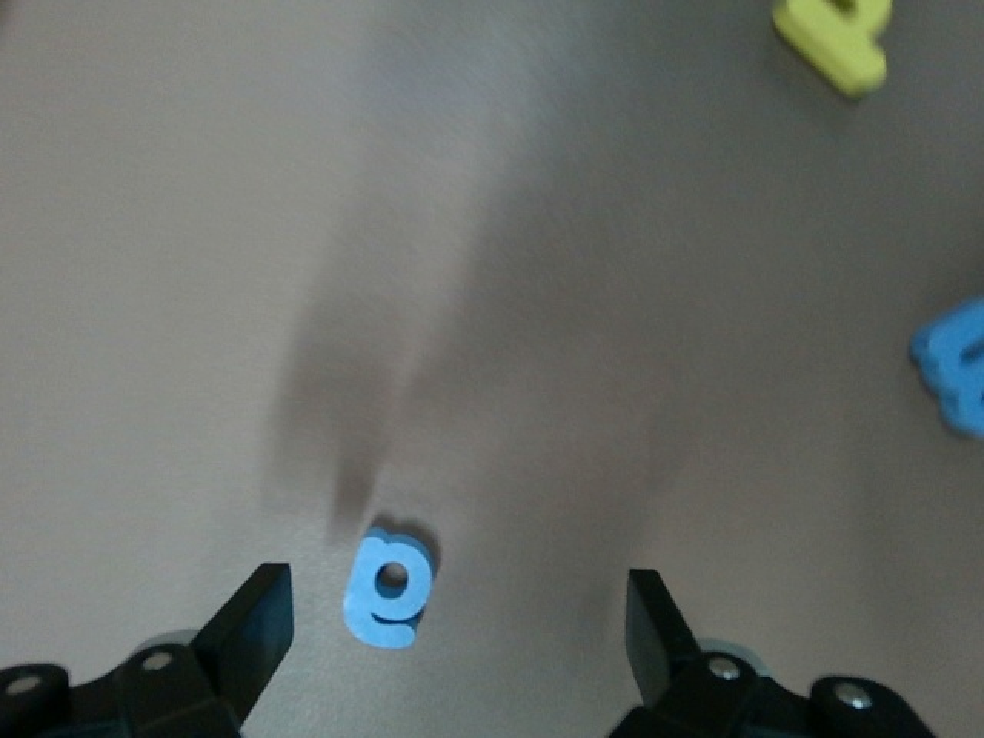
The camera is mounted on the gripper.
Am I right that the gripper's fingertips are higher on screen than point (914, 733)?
Yes.
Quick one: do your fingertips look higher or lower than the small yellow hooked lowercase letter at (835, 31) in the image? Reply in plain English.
The fingertips are lower in the image.
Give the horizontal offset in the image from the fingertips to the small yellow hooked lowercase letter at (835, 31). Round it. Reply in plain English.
The side offset from the fingertips to the small yellow hooked lowercase letter at (835, 31) works out to 4 inches to the right.
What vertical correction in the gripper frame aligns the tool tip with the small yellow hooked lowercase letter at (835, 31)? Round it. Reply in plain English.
For the arm to point straight at the small yellow hooked lowercase letter at (835, 31), its up/down shift in the gripper frame is 6 inches up.
